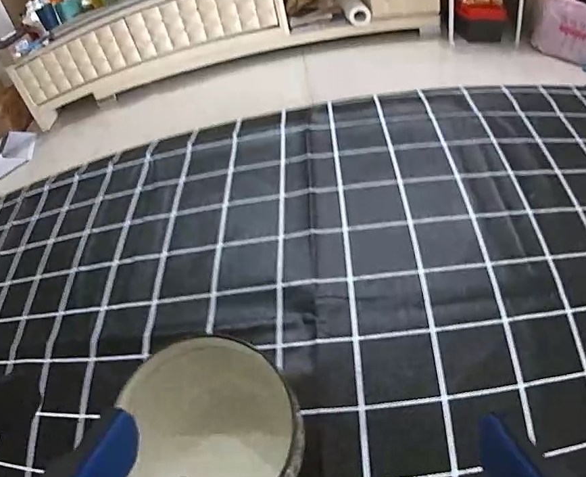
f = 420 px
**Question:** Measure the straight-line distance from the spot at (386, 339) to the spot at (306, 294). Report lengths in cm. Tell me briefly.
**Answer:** Just about 6.3 cm.

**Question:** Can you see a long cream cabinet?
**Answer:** Yes.

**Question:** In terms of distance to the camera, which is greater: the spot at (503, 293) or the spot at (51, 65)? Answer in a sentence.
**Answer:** That would be the spot at (51, 65).

